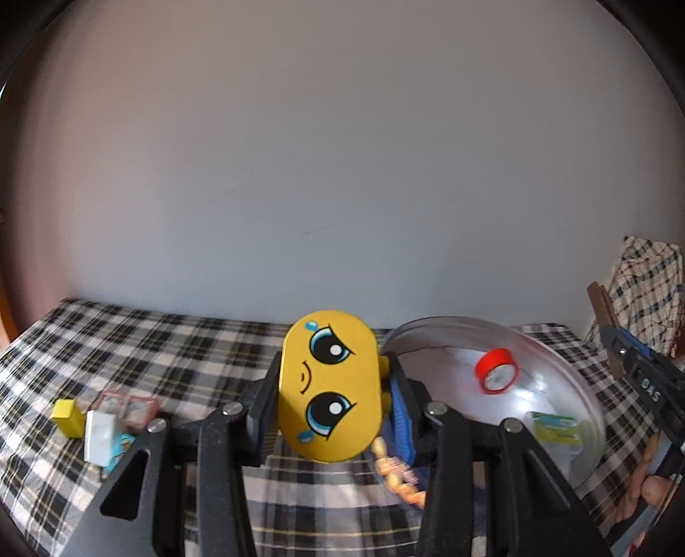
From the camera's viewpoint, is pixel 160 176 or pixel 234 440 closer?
pixel 234 440

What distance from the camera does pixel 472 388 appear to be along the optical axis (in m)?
0.273

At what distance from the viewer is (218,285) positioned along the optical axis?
14.22 inches

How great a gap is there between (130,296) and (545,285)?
78.9 cm

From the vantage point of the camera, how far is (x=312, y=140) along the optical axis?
29.8 cm

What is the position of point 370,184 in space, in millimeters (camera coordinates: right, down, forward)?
(47, -144, 326)

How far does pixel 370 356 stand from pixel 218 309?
0.337 meters

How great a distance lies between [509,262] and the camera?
38.5 centimetres

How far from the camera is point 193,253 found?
340 millimetres

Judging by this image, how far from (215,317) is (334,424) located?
34.7 centimetres

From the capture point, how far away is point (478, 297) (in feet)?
1.337

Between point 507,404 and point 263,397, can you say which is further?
point 507,404

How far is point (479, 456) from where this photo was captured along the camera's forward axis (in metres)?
0.062

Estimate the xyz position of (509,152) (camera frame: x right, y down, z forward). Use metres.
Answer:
(0.278, -0.224, 0.304)

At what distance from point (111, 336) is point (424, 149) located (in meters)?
0.521

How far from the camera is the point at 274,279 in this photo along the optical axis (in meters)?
0.366

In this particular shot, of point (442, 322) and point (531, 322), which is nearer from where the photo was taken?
point (442, 322)

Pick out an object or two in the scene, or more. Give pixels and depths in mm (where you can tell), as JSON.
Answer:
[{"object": "checked tabletop", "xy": [150, 343], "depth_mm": 287}, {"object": "yellow tin", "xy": [330, 388], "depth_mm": 90}, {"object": "metal tray", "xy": [556, 386]}]
